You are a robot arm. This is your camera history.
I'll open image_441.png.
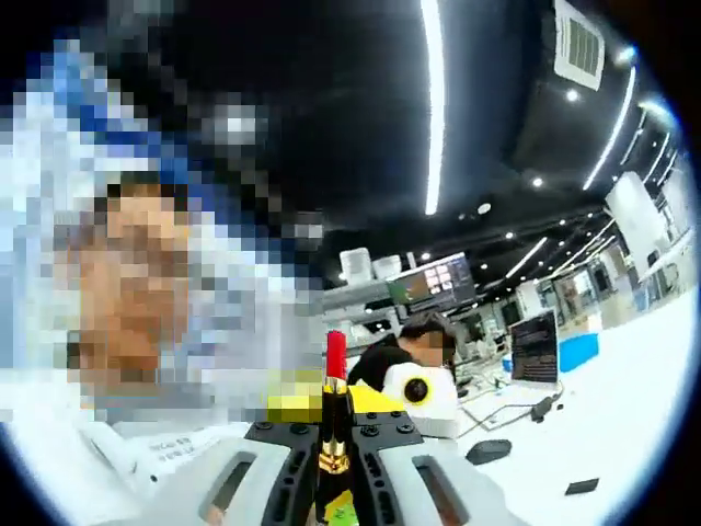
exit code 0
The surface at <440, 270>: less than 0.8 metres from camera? no
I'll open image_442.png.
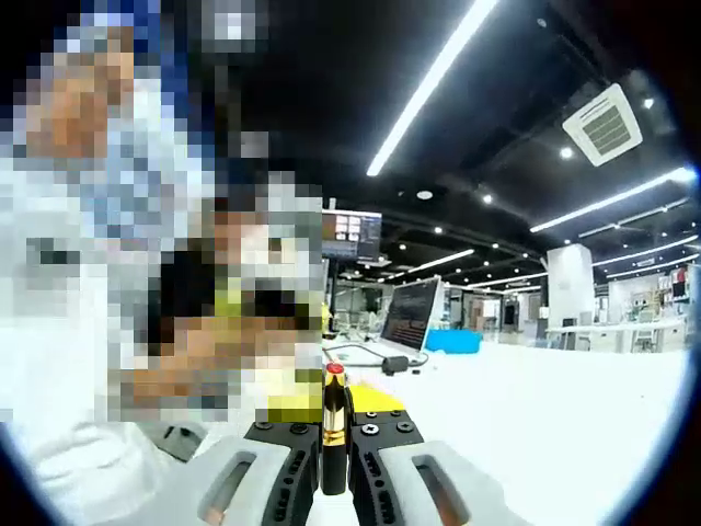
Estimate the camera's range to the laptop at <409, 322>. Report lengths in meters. 0.73 metres
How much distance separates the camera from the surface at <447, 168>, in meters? 2.50 metres
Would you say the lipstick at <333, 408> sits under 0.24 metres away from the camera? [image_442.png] yes
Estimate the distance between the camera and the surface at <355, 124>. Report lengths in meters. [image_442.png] 2.11 metres
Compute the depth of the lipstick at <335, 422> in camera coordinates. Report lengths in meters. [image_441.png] 0.09 metres
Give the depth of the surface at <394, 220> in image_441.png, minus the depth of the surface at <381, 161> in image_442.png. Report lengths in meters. 0.61 metres
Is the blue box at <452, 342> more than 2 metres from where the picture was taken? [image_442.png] no
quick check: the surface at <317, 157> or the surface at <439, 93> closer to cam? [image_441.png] the surface at <439, 93>
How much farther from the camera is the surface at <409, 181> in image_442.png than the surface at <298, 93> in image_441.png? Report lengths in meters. 1.49 metres
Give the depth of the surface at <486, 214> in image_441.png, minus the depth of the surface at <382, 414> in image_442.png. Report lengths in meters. 2.85 metres
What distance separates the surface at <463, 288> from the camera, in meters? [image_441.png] 1.43 metres
